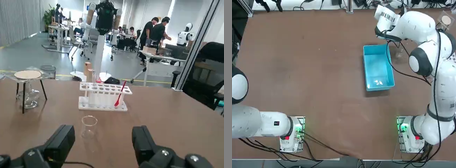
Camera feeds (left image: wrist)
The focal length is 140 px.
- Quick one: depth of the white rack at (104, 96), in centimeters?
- 58.1 centimeters.
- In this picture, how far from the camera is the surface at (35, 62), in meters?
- Approximately 3.103 meters.
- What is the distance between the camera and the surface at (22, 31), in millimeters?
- Maybe 4967 millimeters.
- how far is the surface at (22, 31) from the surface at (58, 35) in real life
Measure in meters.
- Around 1.876 meters, point to point.
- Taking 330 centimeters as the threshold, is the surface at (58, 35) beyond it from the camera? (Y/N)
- Y
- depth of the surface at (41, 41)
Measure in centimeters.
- Depth: 537.7 centimeters.
